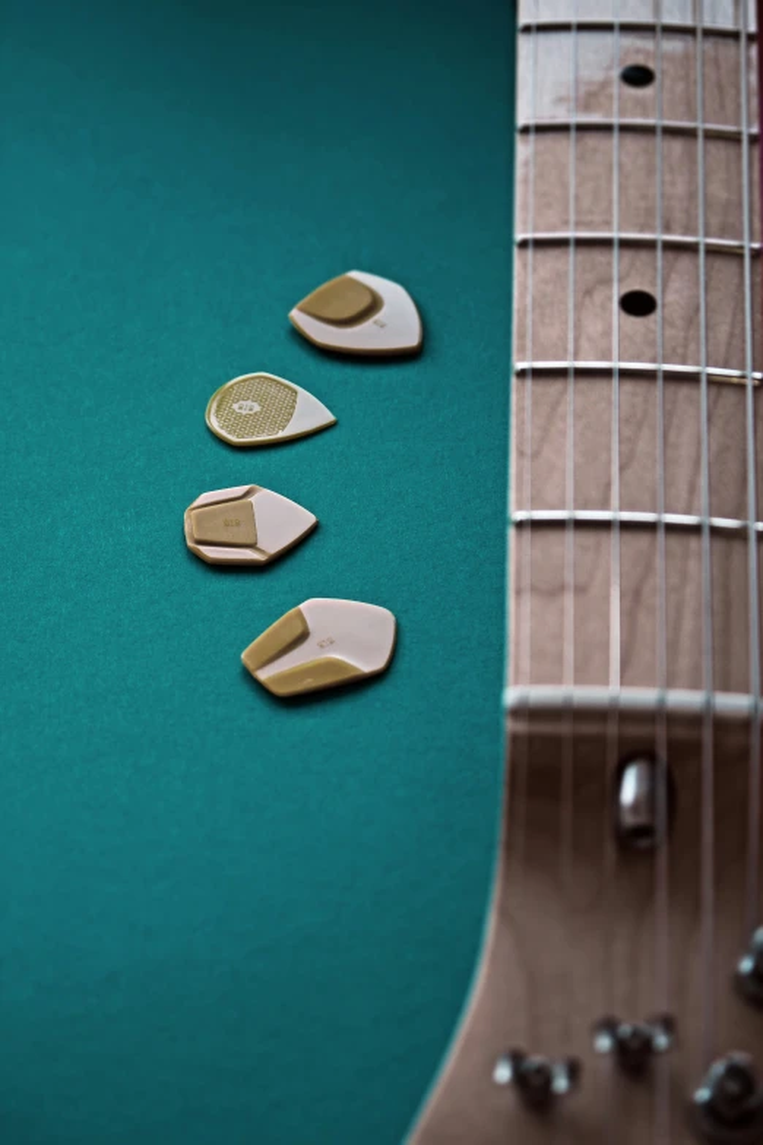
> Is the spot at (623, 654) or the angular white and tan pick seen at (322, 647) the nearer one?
the spot at (623, 654)
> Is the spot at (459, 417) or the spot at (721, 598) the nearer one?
the spot at (721, 598)
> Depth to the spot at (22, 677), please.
373 millimetres
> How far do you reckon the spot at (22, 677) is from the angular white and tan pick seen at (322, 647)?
55 millimetres
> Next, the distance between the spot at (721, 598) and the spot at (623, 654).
20 millimetres
